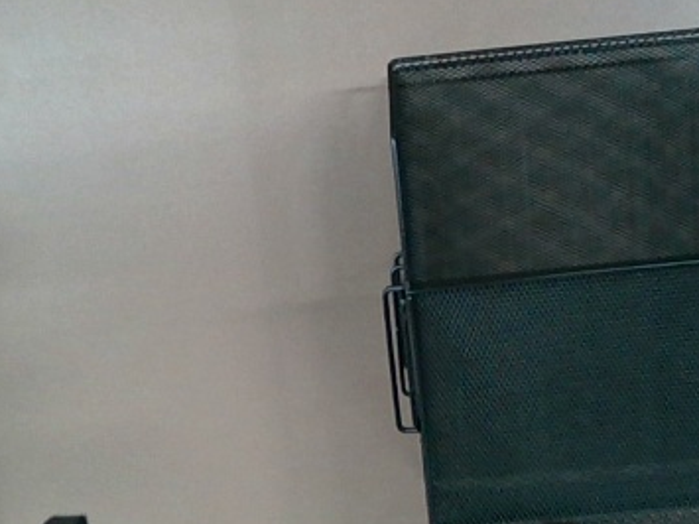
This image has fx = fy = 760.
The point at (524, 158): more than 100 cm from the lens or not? no
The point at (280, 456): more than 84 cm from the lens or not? no
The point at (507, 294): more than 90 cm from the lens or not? no
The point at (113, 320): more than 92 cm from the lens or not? no
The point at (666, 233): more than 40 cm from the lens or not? yes
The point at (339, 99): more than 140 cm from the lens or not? no
